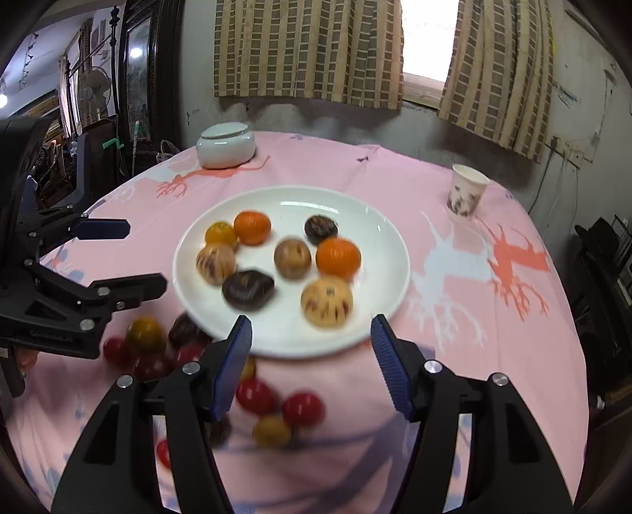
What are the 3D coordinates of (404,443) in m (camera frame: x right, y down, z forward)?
(0.071, 0.145, 0.139)

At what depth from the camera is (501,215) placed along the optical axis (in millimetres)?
387

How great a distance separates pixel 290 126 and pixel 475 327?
1.145 m

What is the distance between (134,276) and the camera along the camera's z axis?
116 millimetres

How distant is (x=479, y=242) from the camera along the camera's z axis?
1.035 feet

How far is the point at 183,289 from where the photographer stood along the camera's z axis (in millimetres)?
204

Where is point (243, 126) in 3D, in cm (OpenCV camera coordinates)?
(-15.6, -29.3, 46.7)

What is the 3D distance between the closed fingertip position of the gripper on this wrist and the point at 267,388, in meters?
0.072

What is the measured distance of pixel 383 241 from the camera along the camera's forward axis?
11.21 inches

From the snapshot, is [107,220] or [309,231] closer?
[107,220]

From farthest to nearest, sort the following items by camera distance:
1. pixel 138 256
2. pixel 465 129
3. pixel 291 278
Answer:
pixel 465 129, pixel 138 256, pixel 291 278

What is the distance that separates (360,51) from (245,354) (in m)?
1.031

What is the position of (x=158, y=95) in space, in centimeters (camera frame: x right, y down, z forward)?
(-89.2, -93.7, 95.1)

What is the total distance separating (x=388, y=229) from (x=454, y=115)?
0.755 meters

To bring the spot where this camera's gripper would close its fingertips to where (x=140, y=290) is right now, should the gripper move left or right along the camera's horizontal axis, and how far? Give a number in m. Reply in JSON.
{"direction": "left", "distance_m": 0.103}

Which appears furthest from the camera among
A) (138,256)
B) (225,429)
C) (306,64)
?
(306,64)

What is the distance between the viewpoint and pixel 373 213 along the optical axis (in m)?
0.310

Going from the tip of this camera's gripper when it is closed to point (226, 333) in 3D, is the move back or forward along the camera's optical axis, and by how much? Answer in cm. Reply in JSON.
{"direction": "forward", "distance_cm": 4.6}

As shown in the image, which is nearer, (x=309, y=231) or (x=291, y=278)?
(x=291, y=278)

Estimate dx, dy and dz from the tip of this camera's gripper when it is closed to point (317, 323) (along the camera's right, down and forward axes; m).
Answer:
(0.003, 0.019, 0.073)

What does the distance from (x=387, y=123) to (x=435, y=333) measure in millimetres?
960

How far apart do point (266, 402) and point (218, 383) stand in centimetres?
9.7

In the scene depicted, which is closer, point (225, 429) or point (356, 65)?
point (225, 429)

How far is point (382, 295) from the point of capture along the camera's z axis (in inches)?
9.11

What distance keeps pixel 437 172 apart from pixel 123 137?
6.289 ft

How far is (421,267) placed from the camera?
11.10 inches

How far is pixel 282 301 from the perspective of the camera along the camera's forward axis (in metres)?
0.233
